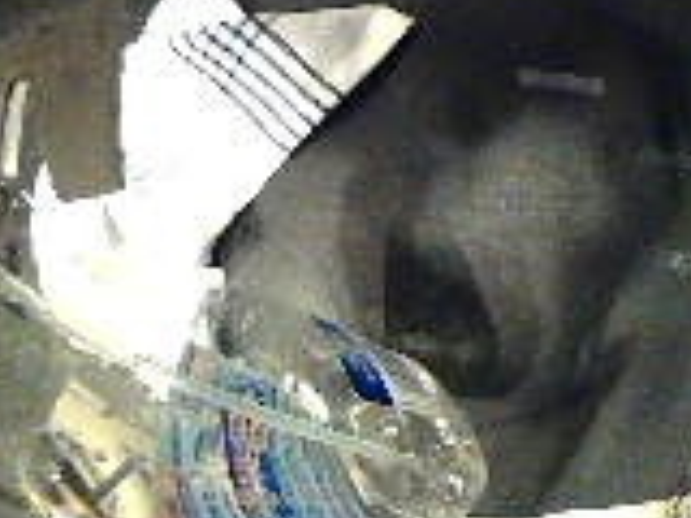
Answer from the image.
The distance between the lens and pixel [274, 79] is 18 cm.
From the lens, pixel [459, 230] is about 18 cm away.
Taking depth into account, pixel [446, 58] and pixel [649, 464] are 33 cm apart.
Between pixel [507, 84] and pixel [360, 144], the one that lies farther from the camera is pixel [360, 144].
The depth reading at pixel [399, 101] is 18 cm.
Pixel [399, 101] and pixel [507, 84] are 6 cm apart.
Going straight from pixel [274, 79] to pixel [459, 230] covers 14 cm.
